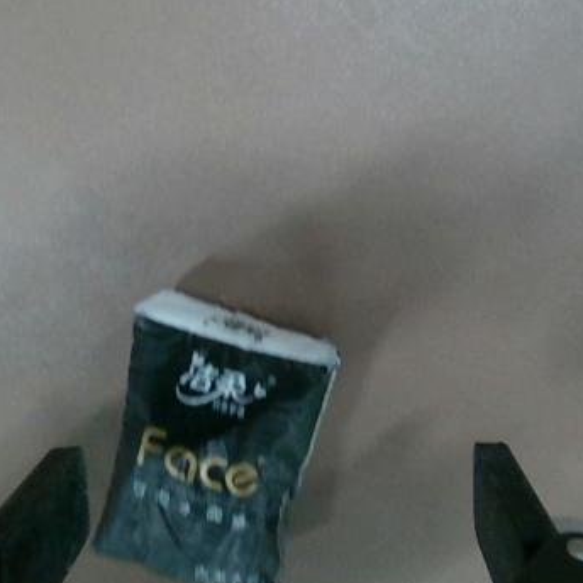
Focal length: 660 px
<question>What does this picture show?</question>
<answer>A small dark packet with a white top edge and the word "Face" in gold lies on a plain greyish-brown surface, with two black gripper fingers at the lower edges of the photo.</answer>
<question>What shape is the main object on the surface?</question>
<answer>Roughly rectangular</answer>
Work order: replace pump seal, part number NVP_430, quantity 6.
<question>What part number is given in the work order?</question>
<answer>The part number is NVP_430.</answer>
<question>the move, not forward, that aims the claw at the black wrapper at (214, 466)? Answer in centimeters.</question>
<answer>1.7 centimeters left, then 0.3 centimeters down</answer>
